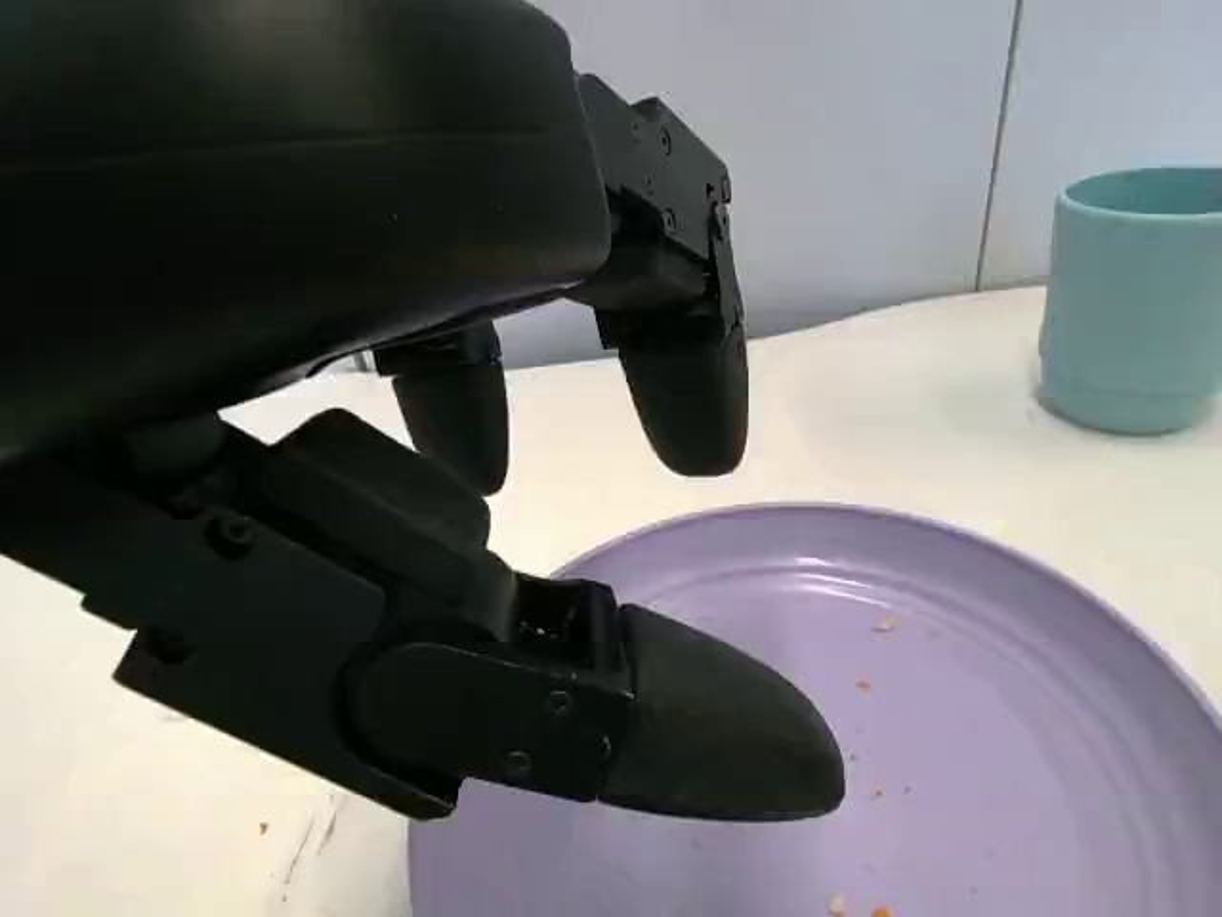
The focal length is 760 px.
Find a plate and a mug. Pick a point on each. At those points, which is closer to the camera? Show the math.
Plate: pixel (991, 726), depth ~ 20.7 cm
Mug: pixel (1137, 297), depth ~ 28.5 cm
Compare the depths: 20.7 < 28.5
Closer: plate
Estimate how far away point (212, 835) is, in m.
0.22
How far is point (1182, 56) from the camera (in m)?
0.38
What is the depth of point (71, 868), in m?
0.22
